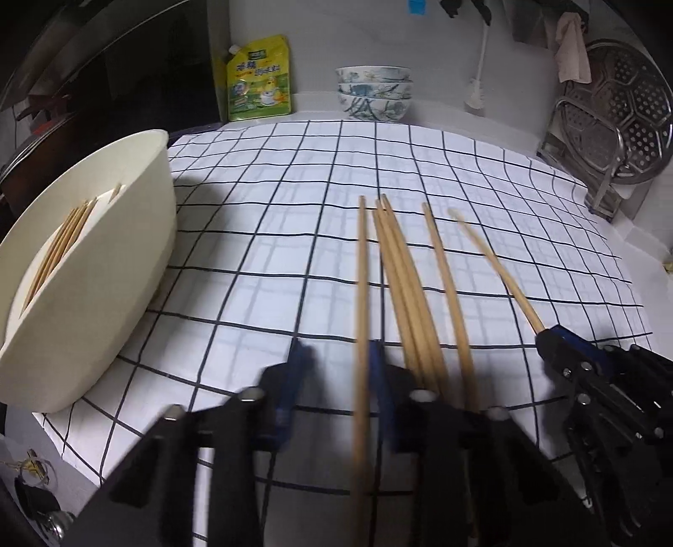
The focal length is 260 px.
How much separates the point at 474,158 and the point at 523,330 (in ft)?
0.844

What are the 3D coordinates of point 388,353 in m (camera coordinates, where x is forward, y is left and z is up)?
(0.129, -0.027, -0.037)

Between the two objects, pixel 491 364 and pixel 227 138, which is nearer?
pixel 491 364

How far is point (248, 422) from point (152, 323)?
0.116m

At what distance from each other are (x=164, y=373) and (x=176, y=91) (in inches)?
20.09

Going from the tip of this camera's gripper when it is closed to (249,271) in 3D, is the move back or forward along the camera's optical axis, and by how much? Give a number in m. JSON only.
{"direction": "forward", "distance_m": 0.032}

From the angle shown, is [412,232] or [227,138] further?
[227,138]

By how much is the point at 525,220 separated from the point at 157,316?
1.102 ft

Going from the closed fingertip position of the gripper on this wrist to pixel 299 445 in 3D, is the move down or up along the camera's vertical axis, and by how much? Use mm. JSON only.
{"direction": "down", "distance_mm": 38}

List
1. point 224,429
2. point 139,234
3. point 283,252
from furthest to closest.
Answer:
point 283,252
point 139,234
point 224,429

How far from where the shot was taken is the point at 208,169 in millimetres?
259

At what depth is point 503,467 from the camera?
0.144ft

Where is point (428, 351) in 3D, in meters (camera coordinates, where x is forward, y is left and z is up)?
(0.125, -0.048, -0.036)

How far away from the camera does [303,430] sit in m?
0.103

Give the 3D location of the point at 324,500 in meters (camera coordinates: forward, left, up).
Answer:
(0.081, 0.005, -0.094)

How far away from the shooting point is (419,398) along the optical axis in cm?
7.7

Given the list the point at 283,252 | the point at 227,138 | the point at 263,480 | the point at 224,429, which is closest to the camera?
the point at 224,429

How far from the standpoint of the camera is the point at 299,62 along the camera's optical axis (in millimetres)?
349

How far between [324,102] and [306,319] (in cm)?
44.9

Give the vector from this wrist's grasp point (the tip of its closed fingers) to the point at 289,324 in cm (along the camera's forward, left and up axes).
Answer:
(0.8, 2.6, 1.2)

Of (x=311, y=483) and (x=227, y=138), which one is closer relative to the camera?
(x=311, y=483)

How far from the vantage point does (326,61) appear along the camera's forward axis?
346mm

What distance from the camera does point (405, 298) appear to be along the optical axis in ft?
0.480

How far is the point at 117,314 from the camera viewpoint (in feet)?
0.336

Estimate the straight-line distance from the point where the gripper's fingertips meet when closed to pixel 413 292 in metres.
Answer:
0.058

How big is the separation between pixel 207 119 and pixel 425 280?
485mm

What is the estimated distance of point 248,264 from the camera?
166mm
